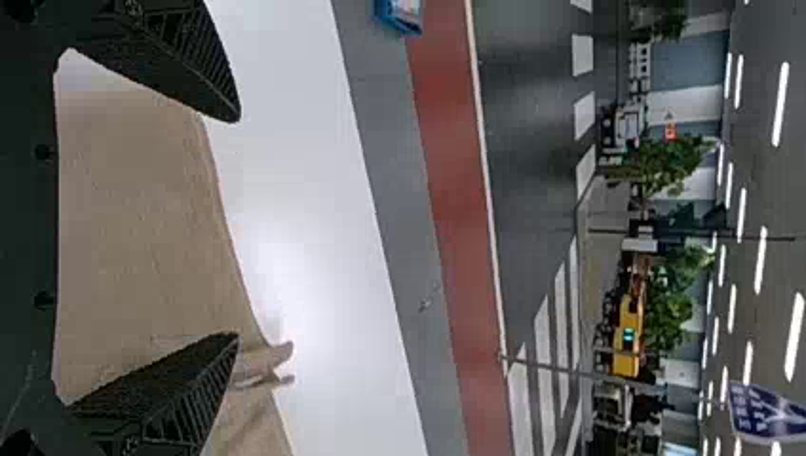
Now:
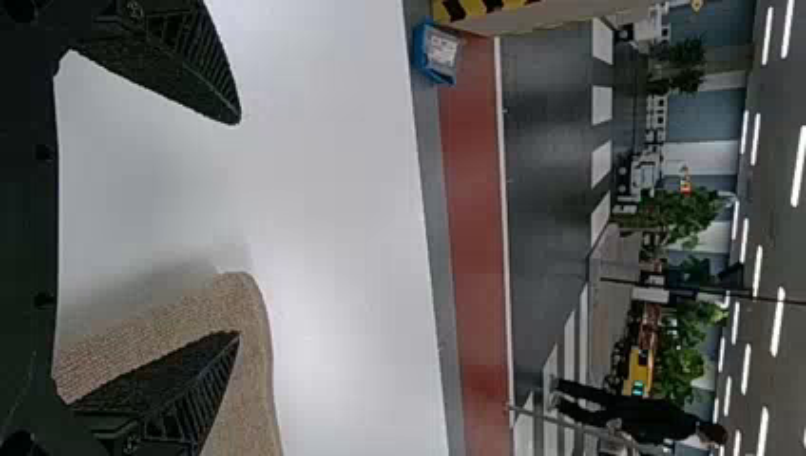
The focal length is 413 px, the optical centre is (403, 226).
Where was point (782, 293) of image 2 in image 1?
[764, 231]
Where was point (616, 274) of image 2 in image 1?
[604, 224]
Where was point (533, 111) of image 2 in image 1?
[510, 62]
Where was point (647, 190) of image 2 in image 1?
[632, 141]
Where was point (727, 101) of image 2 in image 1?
[711, 45]
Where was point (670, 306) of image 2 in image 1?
[659, 255]
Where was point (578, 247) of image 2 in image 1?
[564, 201]
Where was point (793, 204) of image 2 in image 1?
[775, 144]
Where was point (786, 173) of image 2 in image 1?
[768, 113]
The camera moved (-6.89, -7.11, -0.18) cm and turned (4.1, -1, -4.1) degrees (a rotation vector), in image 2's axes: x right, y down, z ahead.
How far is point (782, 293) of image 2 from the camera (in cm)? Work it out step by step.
Same point in image 1: (764, 231)
Lens distortion: small
Without the rotation = (764, 231) rotated by (-4.1, 1, 4.1) degrees = (777, 288)
Parallax in x = 777 - 782 = -5 px, too small to triangulate
Depth ≈ 643.6 cm
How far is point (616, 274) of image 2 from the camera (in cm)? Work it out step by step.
Same point in image 1: (604, 224)
Lens distortion: small
Without the rotation = (604, 224) rotated by (-4.1, 1, 4.1) degrees = (612, 269)
Parallax in y = 269 - 274 = -5 px, too small to triangulate
Depth ≈ 672.9 cm
